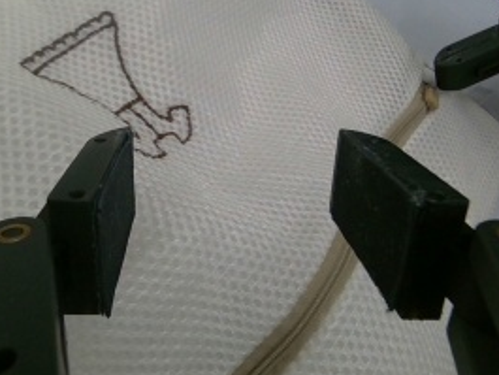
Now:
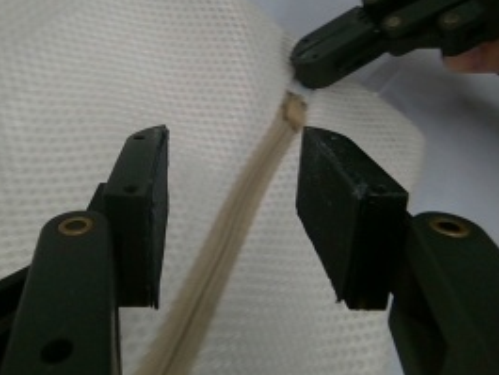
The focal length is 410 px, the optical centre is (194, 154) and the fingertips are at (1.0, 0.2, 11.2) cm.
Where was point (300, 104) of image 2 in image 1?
[435, 94]
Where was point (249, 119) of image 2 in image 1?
[391, 101]
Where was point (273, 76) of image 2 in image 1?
[411, 73]
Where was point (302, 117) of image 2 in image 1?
[436, 104]
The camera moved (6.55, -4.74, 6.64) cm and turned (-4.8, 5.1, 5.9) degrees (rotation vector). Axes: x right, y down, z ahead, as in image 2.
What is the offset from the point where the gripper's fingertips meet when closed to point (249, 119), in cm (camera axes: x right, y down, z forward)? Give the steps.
Same point in image 1: (391, 101)
Lens distortion: small
Without the rotation = (391, 101) rotated by (4.8, -5.1, -5.9) degrees = (343, 50)
Shift in x = 343 − 249 = 94 px
Pixels from centre = 343 − 194 = 149 px
Depth = (focal length × move right − pixels from centre × move ahead) / shift = (410 × 6.55 − 149 × 6.64) / 94 = (2685.5 − 989.36) / 94 = 1696.14 / 94 = 18.0 cm
Right of the camera = (x − centre x) × depth / focal length = (249 − 194) × 18.0 / 410 = 2.4 cm
Down from the camera = (y − centre y) × depth / focal length = (119 − 154) × 18.0 / 410 = -1.5 cm
From the fingertips = (right, down, depth) − fingertips = (2.4, -1.5, 18.0) − (1.0, 0.2, 11.2) = (1.4, -1.7, 6.8) cm
Is that point where the fingertips would close? no
